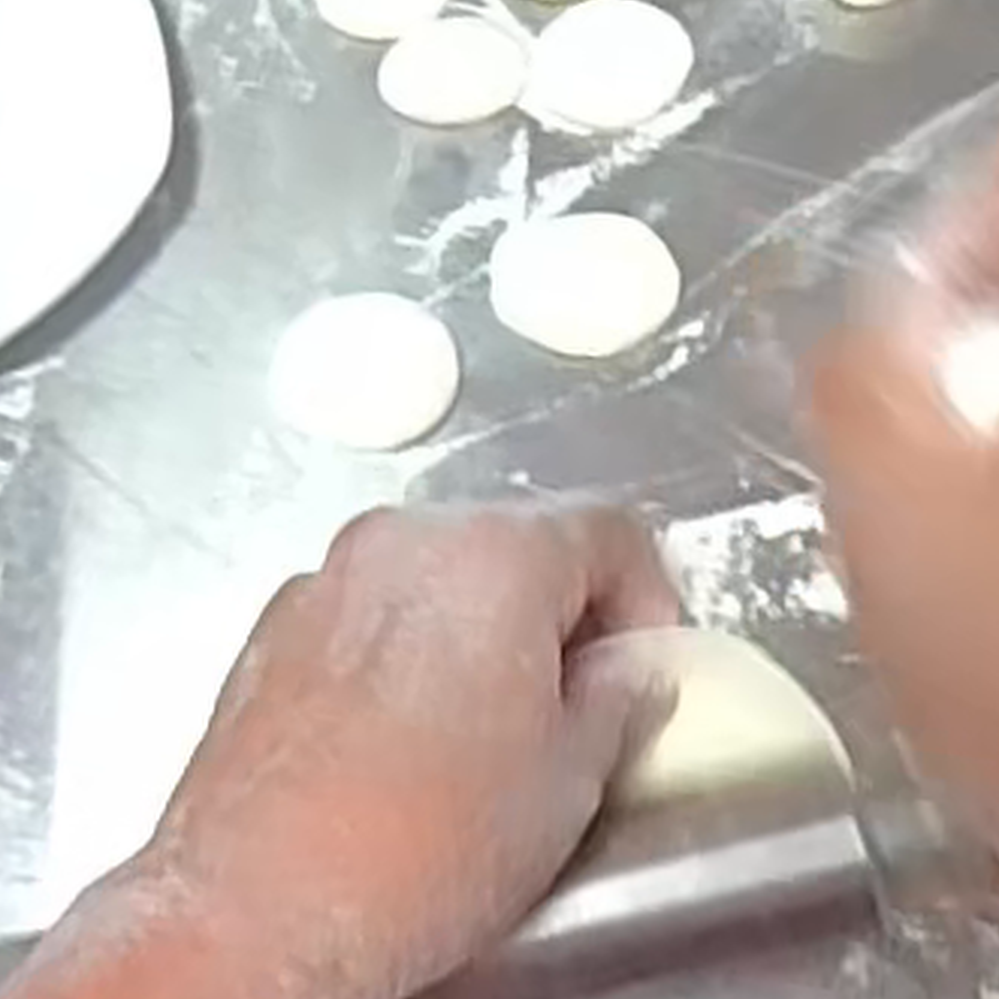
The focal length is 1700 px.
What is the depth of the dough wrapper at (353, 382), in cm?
40.5
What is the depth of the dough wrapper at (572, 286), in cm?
41.3
